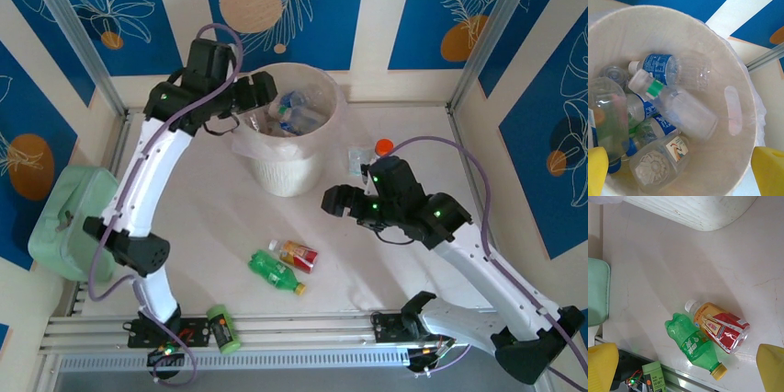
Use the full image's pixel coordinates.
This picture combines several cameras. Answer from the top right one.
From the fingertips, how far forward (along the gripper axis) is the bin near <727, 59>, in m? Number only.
0.216

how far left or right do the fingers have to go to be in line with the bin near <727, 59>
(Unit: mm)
right by 85

